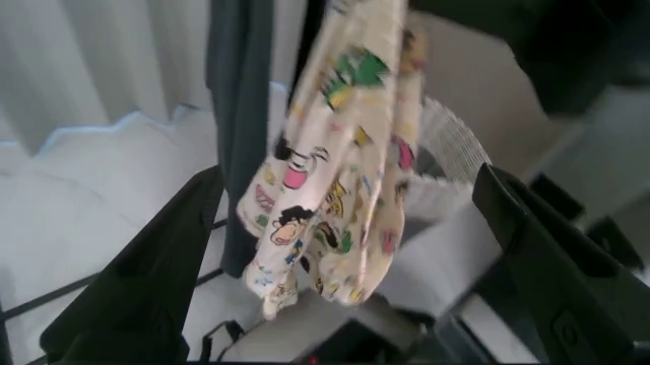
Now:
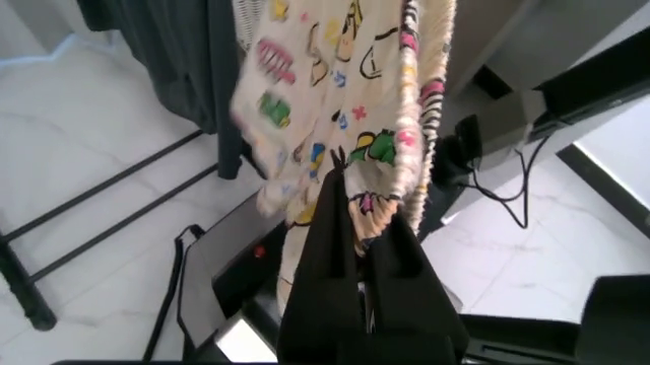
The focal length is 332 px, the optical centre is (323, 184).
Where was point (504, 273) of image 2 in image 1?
out of view
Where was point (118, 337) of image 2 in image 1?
out of view
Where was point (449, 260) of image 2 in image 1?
out of view
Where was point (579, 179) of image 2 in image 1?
out of view
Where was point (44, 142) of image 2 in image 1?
[80, 209]
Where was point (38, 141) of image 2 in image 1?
[75, 207]
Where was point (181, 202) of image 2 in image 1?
[214, 291]
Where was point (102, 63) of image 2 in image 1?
[157, 138]
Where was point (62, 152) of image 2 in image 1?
[96, 221]
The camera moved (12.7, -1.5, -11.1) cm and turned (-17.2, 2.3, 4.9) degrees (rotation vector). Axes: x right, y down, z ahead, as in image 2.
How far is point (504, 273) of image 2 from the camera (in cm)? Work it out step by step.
In image 1: out of view, so can't triangulate
Depth ≈ 131.5 cm
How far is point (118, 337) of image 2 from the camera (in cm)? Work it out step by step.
In image 1: out of view, so can't triangulate
Depth ≈ 86.4 cm
